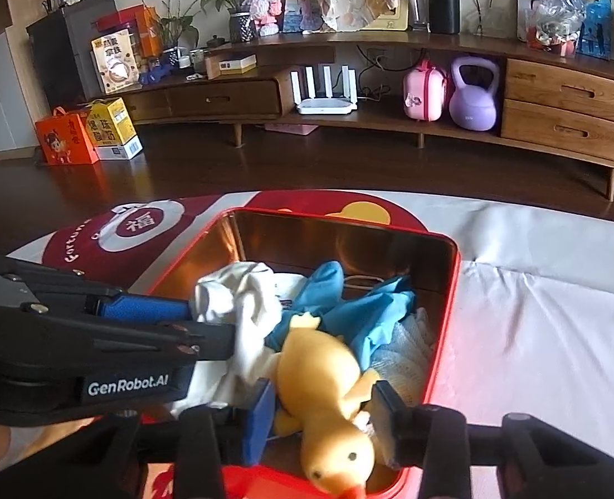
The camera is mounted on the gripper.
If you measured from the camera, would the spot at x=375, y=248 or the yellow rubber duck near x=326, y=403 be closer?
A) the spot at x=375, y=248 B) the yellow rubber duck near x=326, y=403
B
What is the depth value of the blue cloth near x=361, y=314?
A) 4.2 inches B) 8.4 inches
B
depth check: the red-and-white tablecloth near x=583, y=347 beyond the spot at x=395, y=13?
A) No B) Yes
A
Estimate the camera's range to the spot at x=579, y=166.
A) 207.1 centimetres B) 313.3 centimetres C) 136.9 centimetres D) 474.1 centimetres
C
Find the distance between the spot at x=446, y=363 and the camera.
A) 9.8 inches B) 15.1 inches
A
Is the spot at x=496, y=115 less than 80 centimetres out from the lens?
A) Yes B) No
B
